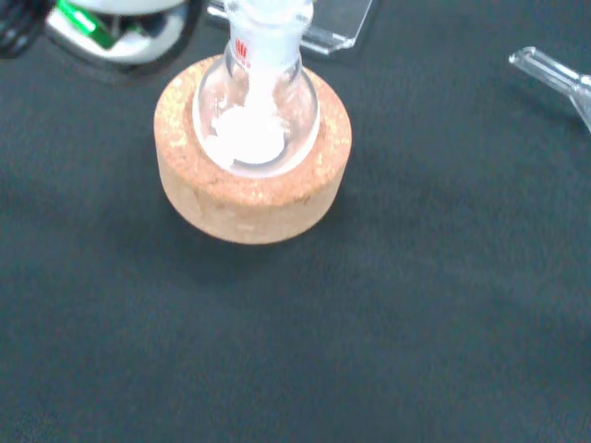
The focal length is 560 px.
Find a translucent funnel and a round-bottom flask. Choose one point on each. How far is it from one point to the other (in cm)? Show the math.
Translucent funnel: at (565, 80), depth ~ 29.5 cm
Round-bottom flask: at (255, 101), depth ~ 20.3 cm
Difference in the image plane ~ 15.7 cm
Depth difference = 29.5 - 20.3 = 9.2 cm
Distance = sqrt(difference in the image plane**2 + depth difference**2) = sqrt(15.7**2 + 9.2**2) = 18.2 cm
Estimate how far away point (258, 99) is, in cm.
20.2
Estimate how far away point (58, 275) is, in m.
0.21
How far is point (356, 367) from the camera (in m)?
0.21
